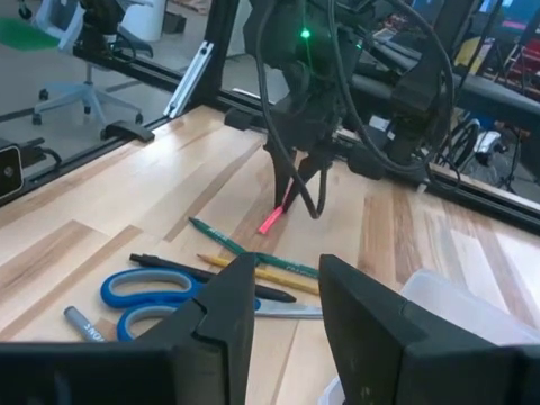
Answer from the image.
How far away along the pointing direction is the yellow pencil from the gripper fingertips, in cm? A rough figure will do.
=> Around 20 centimeters forward.
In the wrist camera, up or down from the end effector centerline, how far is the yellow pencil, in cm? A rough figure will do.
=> Should be 12 centimeters down.
